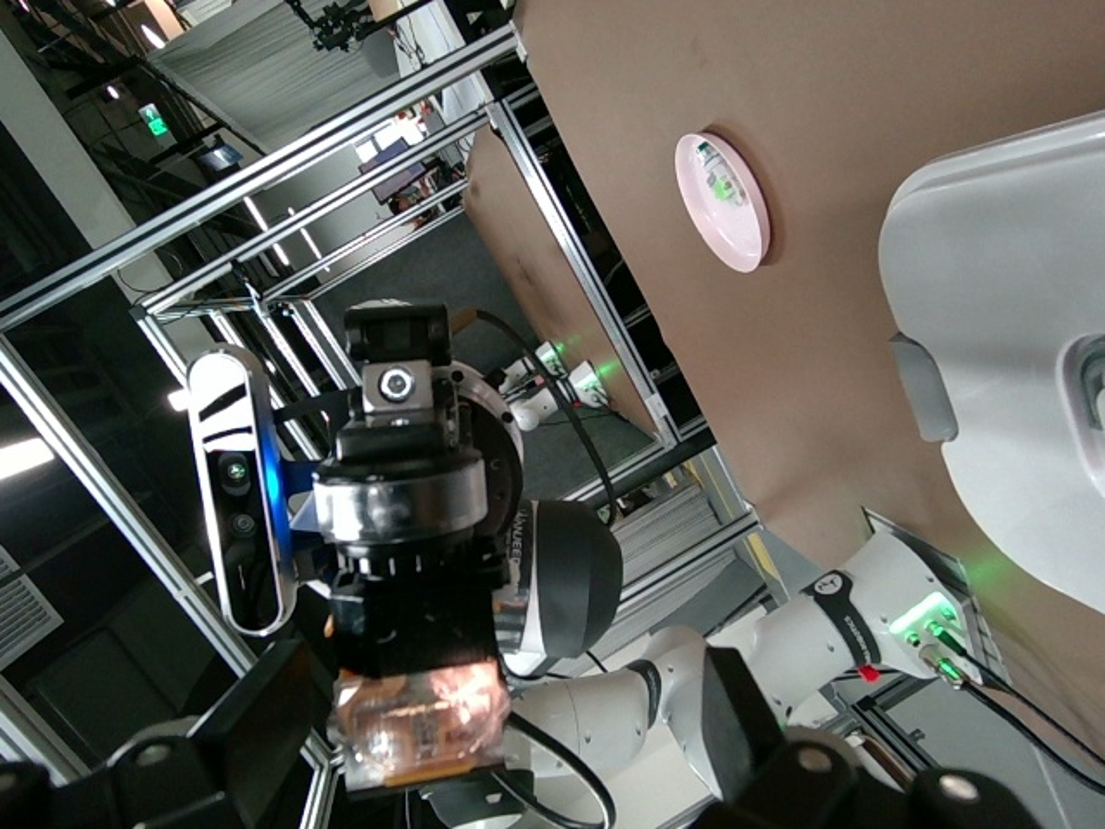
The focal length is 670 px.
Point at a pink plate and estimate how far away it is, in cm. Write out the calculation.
Position in the image: (719, 189)
Opposite edges: (690, 133), (757, 266)
Apparent size = √((757 - 690)² + (266 - 133)²) = 149 px
Physical size ≈ 18.1 cm
Distance from the camera = focal length · physical size / apparent size = 670 · 18.1 / 149 = 81.4 cm
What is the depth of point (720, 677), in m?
0.131
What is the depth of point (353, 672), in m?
0.220
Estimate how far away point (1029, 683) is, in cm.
78.0
